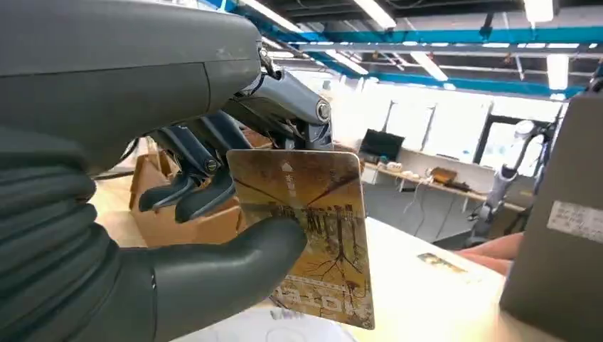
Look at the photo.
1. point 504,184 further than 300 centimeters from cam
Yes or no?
no
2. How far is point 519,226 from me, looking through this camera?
about 169 centimeters
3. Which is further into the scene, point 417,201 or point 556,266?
point 417,201
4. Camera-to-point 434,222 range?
about 247 centimeters
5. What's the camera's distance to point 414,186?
about 255 centimeters
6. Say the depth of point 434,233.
about 247 centimeters
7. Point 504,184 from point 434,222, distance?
about 83 centimeters
